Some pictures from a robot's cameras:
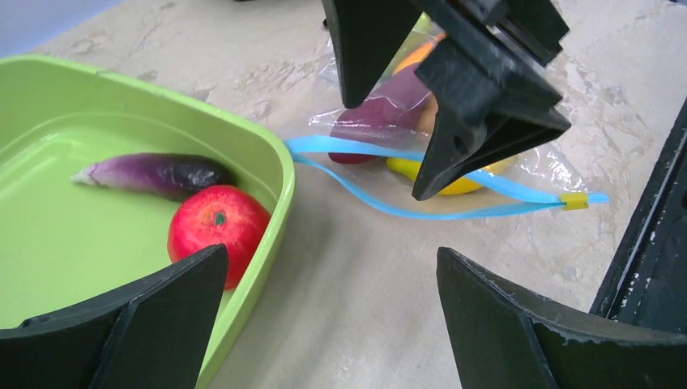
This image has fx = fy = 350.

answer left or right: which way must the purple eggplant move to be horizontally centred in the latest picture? Right
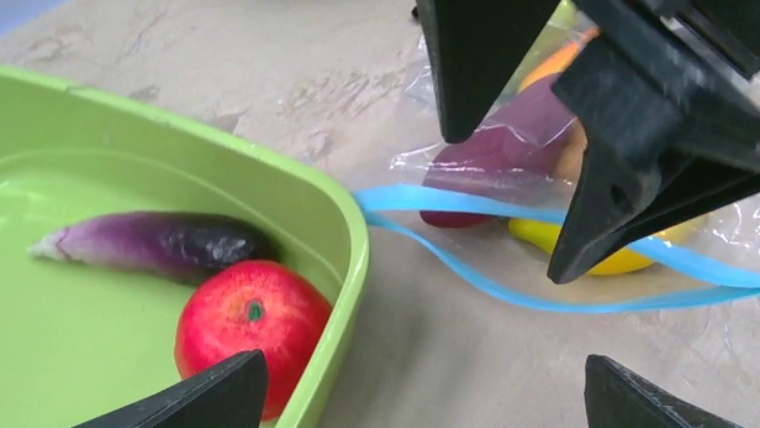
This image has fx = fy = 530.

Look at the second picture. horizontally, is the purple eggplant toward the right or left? Left
